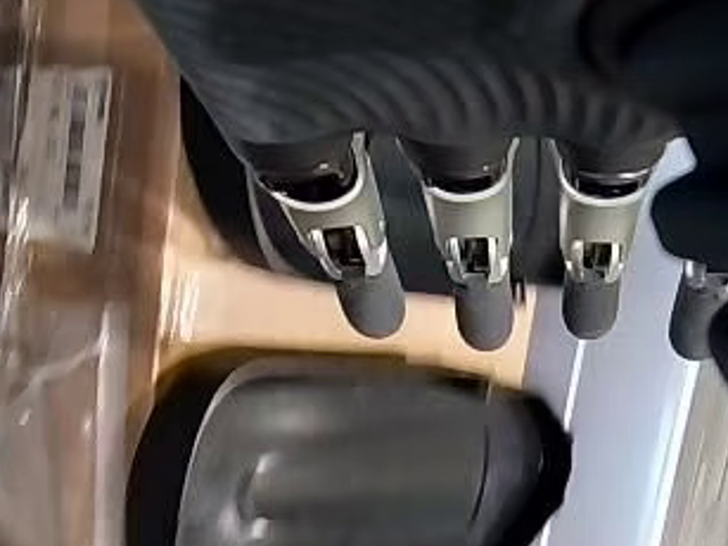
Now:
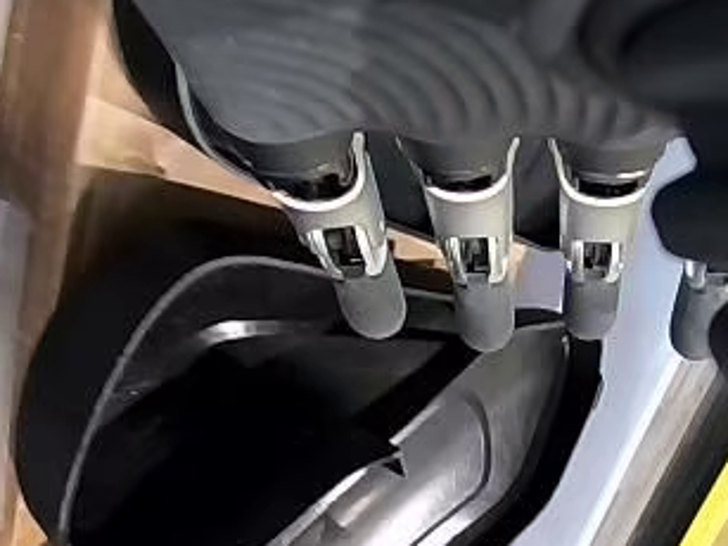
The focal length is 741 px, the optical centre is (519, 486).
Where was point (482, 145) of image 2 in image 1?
on the gripper
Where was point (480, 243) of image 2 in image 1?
on the gripper
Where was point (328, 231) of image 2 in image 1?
on the gripper
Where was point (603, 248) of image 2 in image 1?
on the gripper
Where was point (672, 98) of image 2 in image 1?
on the gripper
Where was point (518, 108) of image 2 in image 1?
on the gripper
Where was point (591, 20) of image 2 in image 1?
on the gripper
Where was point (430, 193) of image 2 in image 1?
on the gripper
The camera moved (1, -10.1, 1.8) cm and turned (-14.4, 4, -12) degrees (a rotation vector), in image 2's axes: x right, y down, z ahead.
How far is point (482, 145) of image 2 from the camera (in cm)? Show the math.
In image 1: it moves with the camera, so can't triangulate
Depth ≈ 12.1 cm
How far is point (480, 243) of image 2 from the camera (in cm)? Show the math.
In image 1: it moves with the camera, so can't triangulate
Depth ≈ 15.5 cm
